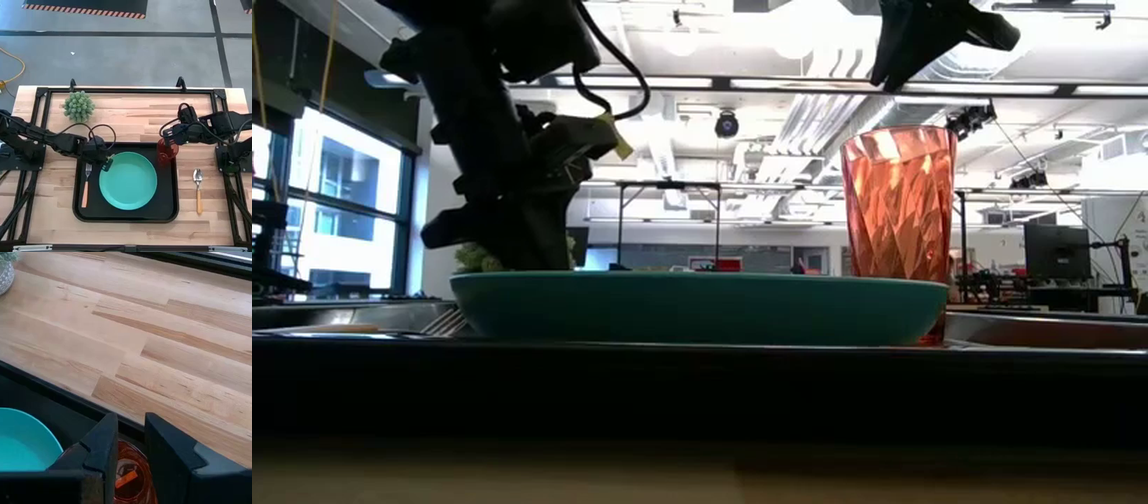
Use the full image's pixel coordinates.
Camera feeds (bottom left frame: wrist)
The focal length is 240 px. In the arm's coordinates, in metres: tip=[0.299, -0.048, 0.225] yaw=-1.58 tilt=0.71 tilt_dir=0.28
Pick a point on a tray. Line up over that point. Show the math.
Tray: pixel (70, 419)
Where the gripper would land: (159, 446)
Offset right in the image ≈ -0.131 m
Offset up in the image ≈ 0.042 m
Image right, in the arm's axes = (cos(yaw), sin(yaw)) = (cos(-1.58), sin(-1.58)) = (-0.009, -1.000)
Image up, in the arm's axes = (-sin(yaw), cos(yaw)) = (1.000, -0.009)
Move = offset right * image right + offset up * image up = -0.131 * (-0.009, -1.000) + 0.042 * (1.000, -0.009) = (0.043, 0.131) m
Goal = tip + move = (0.299, -0.048) + (0.043, 0.131) = (0.342, 0.083) m
Distance to move = sqrt(0.043^2 + 0.131^2) = 0.138 m
Already lined up (within 0.02 m)? 0.138 >= 0.02, so no
